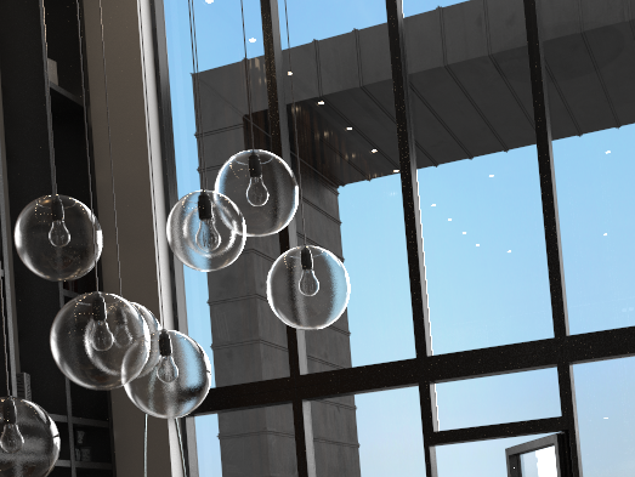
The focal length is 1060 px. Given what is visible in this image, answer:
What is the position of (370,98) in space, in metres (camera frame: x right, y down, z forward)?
(0.35, -0.86, 7.17)

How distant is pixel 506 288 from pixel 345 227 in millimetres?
1155

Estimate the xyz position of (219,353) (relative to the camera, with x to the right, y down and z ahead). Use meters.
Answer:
(-0.66, 0.76, 7.19)

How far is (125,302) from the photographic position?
2635mm

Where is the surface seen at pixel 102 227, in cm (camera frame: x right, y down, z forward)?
(-144, -6, 746)

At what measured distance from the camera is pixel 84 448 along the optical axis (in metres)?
6.91

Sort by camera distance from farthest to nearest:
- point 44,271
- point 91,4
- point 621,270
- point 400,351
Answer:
point 91,4 > point 400,351 > point 621,270 > point 44,271

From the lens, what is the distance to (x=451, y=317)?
6.60 m

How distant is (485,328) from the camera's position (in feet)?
21.3

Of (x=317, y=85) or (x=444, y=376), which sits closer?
(x=444, y=376)

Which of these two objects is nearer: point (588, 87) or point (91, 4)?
point (588, 87)

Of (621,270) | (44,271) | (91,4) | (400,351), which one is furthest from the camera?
(91,4)

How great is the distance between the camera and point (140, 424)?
23.0 ft

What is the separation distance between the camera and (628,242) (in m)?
6.28

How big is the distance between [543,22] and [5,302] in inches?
142

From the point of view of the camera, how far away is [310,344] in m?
6.94

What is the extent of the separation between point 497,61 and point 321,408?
239 cm

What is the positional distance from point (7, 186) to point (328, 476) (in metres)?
2.78

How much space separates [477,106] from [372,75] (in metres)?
0.75

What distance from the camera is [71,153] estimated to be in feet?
25.0

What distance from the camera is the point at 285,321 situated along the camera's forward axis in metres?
3.04

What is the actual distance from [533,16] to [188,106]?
2407 mm

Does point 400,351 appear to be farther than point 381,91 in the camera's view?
No
